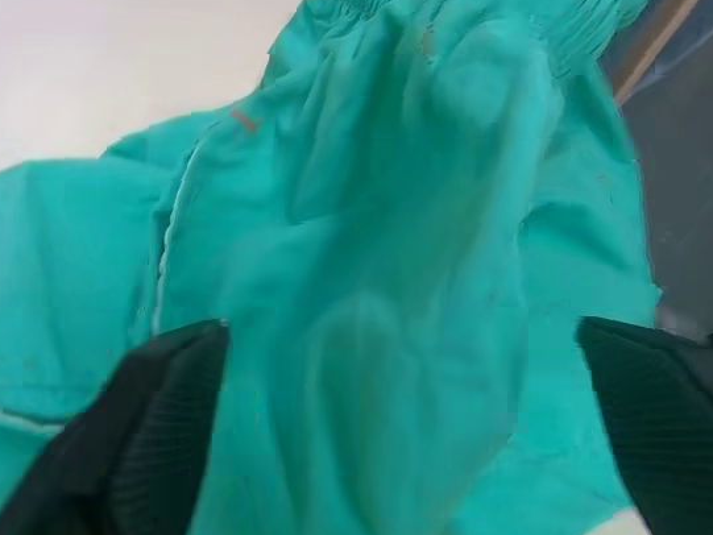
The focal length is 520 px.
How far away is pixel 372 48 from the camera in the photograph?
0.13 m

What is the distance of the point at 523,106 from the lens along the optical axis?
0.11 m

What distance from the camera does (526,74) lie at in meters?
0.11

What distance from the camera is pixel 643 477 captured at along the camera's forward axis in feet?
0.27

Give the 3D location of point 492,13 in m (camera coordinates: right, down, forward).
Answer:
(0.034, -0.064, 0.133)

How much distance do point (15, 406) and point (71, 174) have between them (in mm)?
82

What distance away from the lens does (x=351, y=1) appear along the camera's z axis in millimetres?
178

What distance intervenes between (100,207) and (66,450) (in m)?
0.13

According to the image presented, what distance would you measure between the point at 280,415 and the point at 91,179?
0.393ft

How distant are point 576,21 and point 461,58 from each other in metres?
0.05

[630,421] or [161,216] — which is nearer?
[630,421]

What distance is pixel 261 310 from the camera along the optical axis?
13.3 cm

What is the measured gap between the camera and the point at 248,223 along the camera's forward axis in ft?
0.49

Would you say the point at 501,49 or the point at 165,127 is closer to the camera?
the point at 501,49

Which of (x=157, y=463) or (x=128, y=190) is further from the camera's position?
(x=128, y=190)

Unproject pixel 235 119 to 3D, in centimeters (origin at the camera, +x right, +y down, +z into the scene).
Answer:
(-3.4, -4.2, 14.7)

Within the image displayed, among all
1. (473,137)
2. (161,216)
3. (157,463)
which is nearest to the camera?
(157,463)

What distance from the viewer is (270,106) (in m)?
0.15

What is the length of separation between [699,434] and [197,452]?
0.249 feet

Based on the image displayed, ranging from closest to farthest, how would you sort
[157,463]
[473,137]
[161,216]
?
[157,463]
[473,137]
[161,216]

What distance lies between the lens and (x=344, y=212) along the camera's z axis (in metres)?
0.14

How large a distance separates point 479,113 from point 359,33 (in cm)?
5.3

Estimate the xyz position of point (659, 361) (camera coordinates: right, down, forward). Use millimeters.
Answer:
(46, 14, 77)
